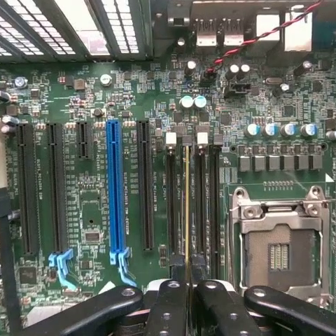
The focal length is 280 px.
Guess how far the spot at pixel (39, 302) is from the lens. Report lengths in centimeters.
19.9
What is the distance between the camera and the spot at pixel (139, 283) (centimeters)?
19.9
What's the camera depth reading for the circuit board at (87, 105) (centimeters)?
19.4
How far is the spot at pixel (256, 301) from where the picture was taken (centimeters)?
9.4
What's the distance from my viewpoint to the spot at pixel (104, 205) (centimeters)?
19.7
